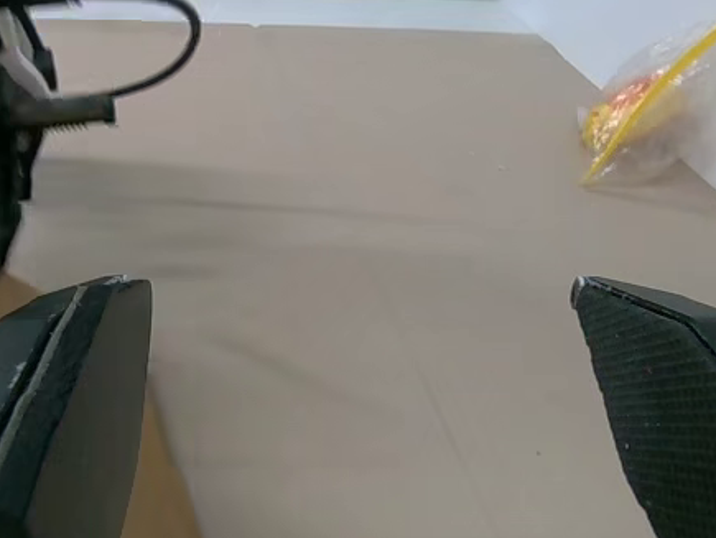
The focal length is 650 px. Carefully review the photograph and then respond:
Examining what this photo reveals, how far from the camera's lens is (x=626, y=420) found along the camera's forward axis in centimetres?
9.5

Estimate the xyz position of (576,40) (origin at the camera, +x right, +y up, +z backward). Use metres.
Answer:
(0.265, 0.278, -0.801)

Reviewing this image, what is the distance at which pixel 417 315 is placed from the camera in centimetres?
41.5

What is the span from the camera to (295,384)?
35.9 centimetres

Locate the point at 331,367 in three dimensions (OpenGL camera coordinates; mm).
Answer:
(-16, -56, -372)

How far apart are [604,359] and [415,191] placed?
429 mm

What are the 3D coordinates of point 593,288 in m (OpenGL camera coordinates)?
(0.035, -0.003, -0.103)

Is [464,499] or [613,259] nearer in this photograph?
[464,499]

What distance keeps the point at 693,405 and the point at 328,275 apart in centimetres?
35.5

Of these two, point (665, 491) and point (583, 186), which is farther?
point (583, 186)

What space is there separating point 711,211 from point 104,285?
0.604m

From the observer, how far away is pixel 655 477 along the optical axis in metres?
0.088

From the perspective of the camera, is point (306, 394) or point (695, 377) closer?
point (695, 377)

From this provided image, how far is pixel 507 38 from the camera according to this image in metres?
0.843

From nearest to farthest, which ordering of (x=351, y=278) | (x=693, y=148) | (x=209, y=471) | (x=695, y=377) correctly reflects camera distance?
(x=695, y=377)
(x=209, y=471)
(x=351, y=278)
(x=693, y=148)

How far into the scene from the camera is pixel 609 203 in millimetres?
563

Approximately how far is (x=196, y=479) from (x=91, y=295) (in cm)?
24.7

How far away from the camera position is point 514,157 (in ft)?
1.946

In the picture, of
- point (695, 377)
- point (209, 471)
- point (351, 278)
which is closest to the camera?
point (695, 377)

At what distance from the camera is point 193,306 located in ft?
1.263

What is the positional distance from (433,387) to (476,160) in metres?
0.266

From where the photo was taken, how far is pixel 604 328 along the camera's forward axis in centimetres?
9.9

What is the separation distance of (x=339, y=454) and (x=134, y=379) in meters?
0.254
